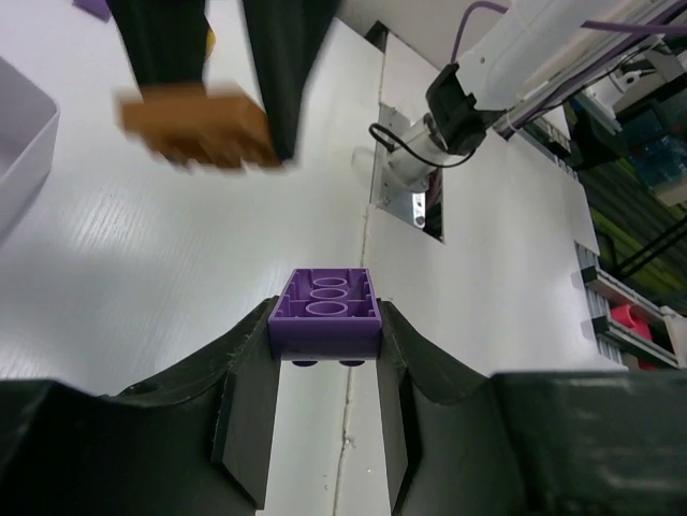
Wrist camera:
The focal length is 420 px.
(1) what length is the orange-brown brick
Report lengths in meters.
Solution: 0.037
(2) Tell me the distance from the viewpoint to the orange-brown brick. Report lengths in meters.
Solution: 0.102
